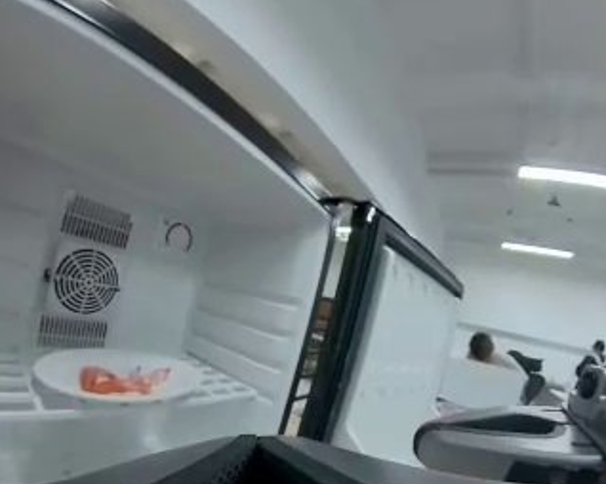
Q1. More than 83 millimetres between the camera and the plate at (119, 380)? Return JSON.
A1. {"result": true}

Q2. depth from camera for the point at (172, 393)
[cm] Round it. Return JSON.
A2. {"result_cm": 22}

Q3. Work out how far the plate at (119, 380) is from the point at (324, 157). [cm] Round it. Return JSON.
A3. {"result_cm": 194}

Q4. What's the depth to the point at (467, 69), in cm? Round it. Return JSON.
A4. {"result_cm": 241}

